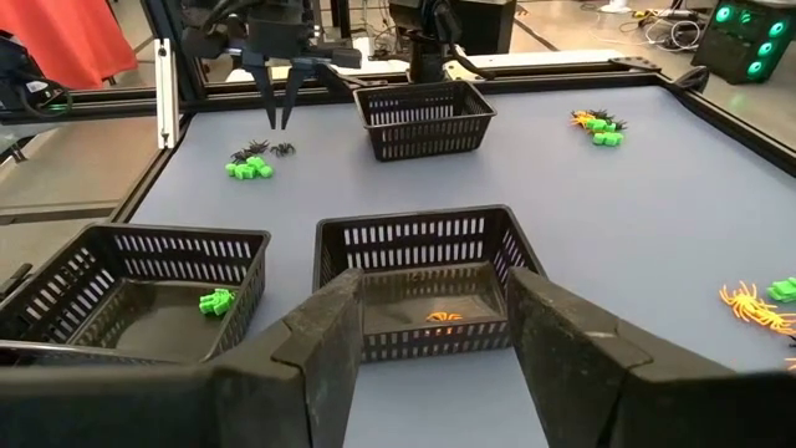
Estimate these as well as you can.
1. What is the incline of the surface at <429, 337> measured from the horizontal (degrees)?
87°.
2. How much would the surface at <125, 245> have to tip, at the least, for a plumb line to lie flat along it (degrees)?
11°.
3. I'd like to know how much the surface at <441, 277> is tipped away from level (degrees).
7°.
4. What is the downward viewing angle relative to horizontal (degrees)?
40°.
